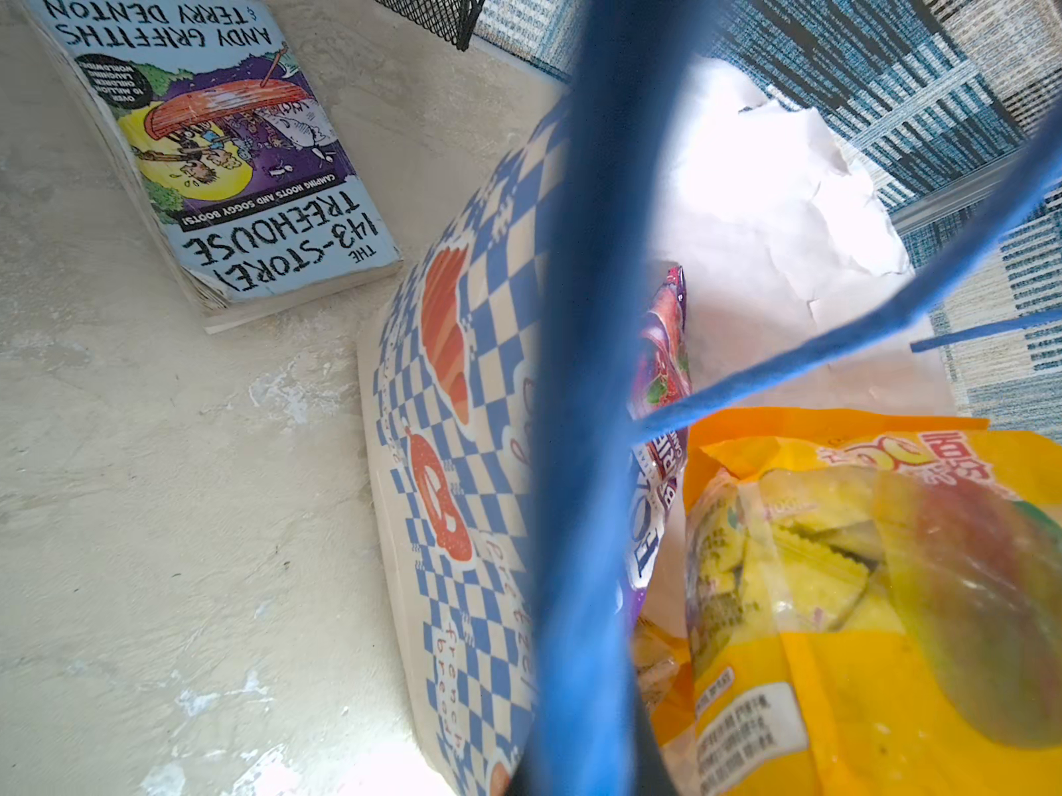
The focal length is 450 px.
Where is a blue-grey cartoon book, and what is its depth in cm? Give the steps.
Position in the image: (227, 153)
Edge pixels: (125, 181), (306, 80)
Apparent span = √((306 − 125)² + (181 − 80)²) = 207 px
True span ≈ 13.9 cm
Depth = focal length × true span ÷ apparent span = 450 × 13.9 ÷ 207 = 30.2 cm
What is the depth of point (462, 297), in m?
0.139
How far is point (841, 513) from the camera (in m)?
0.129
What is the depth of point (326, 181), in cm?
32.0
